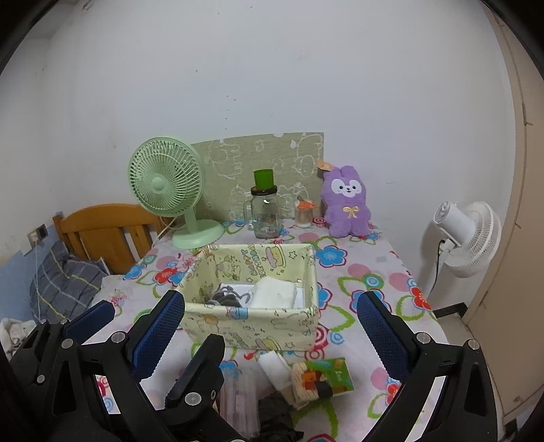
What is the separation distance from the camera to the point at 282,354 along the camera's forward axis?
269mm

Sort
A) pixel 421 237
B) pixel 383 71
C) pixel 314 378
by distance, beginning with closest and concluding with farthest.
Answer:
pixel 314 378 < pixel 383 71 < pixel 421 237

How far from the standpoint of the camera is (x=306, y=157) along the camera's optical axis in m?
0.617

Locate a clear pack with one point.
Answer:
(238, 397)

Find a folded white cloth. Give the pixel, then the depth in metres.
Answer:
(273, 292), 0.344 metres

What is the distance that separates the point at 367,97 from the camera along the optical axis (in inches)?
19.87

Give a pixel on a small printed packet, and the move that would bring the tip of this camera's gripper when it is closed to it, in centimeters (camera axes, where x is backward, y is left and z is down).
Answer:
(323, 377), offset (-7.5, -6.3, 13.8)

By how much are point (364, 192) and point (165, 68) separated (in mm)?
784

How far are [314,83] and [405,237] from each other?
653mm

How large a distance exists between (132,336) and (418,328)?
381mm

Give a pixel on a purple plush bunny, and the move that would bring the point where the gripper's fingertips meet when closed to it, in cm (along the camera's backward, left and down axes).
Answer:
(346, 204), offset (-41.3, -20.8, -11.5)

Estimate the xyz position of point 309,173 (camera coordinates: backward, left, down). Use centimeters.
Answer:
(-64.0, -12.5, -18.8)

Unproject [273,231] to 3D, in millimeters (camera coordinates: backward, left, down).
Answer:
(-582, -7, -6)

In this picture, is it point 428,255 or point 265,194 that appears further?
point 428,255

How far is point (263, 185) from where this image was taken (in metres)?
0.535

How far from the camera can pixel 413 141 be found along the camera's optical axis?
54.6cm

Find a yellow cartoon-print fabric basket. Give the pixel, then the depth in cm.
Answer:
(252, 326), 24.7 cm

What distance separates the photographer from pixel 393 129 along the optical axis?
54.0 cm

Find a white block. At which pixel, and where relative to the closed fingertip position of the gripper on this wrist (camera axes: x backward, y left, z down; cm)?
(275, 369), offset (-10.7, -0.6, 14.4)

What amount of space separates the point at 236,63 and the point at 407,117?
22.84 inches

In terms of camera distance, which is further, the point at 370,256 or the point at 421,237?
the point at 421,237

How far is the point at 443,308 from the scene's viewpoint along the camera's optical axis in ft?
2.979

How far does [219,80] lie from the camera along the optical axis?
514mm
